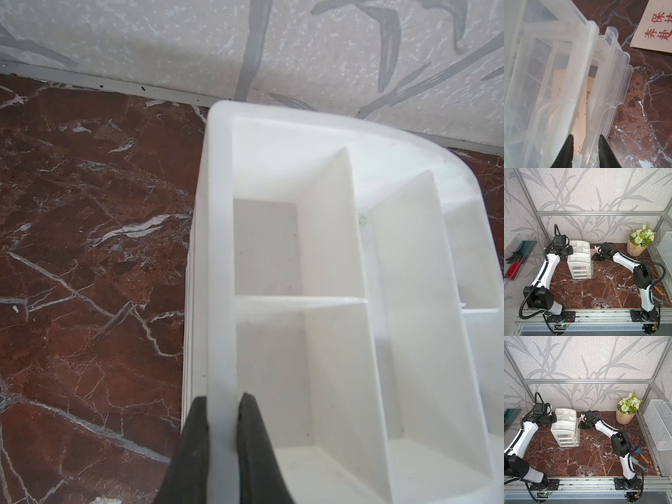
| the white organizer near x=219, y=261 axial distance ahead of gripper | 18 millimetres. |
| L/R offset from the gripper to the white organizer near x=219, y=261 | Left: 2 millimetres. |
